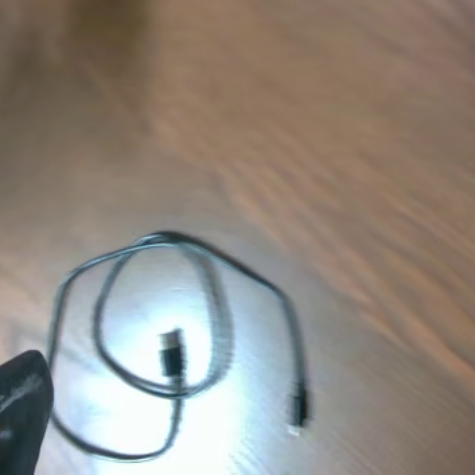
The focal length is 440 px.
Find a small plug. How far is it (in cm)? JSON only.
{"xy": [172, 338], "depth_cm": 35.7}
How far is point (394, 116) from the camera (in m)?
0.329
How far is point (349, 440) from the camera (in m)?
0.316
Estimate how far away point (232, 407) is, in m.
0.340
